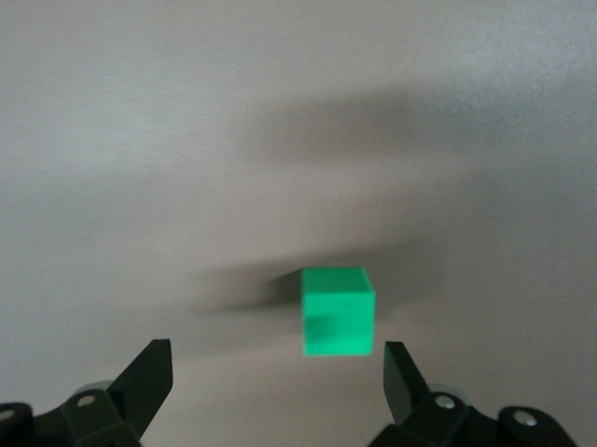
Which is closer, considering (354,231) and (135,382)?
(135,382)

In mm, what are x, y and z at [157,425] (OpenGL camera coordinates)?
(-93, -128, -232)

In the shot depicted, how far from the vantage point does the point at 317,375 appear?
0.22 metres

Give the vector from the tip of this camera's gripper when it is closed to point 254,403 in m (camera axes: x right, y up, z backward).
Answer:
(-0.020, -0.049, -0.063)

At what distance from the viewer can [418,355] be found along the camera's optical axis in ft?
0.71

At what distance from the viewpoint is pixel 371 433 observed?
0.23 metres

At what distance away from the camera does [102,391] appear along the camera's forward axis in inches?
4.31

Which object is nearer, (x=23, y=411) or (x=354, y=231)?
(x=23, y=411)

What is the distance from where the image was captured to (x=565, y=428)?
0.23 metres

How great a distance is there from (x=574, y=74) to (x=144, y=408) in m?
0.24

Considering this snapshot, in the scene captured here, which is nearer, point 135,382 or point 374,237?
point 135,382

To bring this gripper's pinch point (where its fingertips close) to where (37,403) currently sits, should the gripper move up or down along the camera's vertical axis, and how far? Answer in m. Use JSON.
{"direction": "down", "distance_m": 0.050}

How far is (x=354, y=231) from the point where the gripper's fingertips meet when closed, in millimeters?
81

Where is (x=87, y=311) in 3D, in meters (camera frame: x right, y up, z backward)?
(-0.127, -0.050, -0.213)

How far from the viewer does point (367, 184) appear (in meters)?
0.20

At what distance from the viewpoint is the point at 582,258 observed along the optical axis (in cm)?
20.2

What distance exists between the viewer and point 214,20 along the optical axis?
0.17 metres

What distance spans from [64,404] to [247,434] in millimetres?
158

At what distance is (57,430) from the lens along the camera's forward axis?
0.10m

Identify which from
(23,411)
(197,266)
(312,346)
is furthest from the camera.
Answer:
(197,266)

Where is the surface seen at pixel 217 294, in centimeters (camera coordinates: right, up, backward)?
(-4.9, -3.9, -21.1)

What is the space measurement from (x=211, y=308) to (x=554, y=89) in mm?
218

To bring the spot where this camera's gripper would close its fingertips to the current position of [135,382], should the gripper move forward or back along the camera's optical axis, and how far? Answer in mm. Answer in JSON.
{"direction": "back", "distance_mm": 46}

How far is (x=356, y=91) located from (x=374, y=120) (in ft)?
0.06

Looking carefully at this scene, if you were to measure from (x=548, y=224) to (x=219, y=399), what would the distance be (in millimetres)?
220

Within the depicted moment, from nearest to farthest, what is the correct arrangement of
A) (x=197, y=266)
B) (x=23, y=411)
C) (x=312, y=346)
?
(x=23, y=411) < (x=312, y=346) < (x=197, y=266)

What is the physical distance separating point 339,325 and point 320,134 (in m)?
0.10
